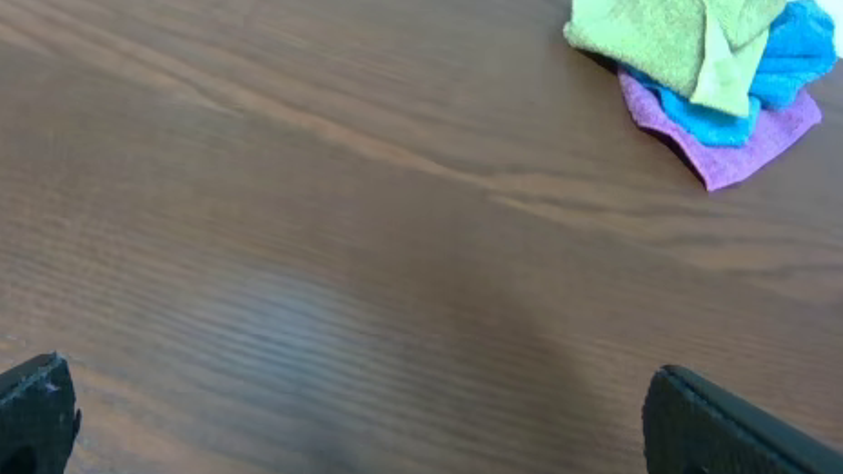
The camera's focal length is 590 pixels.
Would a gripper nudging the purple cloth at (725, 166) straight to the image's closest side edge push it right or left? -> right
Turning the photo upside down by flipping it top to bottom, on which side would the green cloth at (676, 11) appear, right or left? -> right
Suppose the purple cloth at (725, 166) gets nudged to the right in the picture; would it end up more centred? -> no
